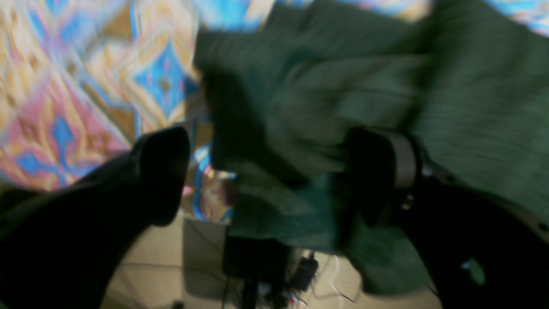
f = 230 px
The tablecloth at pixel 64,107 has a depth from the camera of 13.7 centimeters.
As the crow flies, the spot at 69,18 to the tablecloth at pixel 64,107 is 4.9 centimeters.
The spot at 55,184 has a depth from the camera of 15.3 centimeters.
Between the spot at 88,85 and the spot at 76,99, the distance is 1.3 centimeters.
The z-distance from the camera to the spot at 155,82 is 13.2 centimeters.
